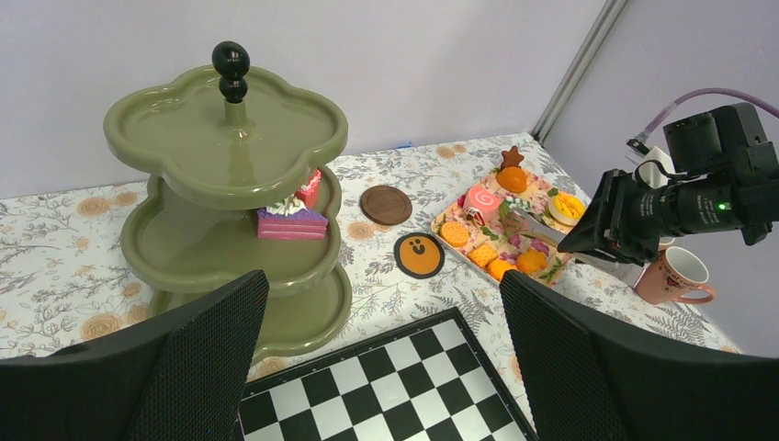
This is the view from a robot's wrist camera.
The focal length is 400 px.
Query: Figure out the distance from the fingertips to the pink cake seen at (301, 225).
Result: About 28 centimetres
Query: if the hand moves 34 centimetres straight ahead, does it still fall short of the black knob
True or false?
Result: False
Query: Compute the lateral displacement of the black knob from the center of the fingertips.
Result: 13 centimetres left
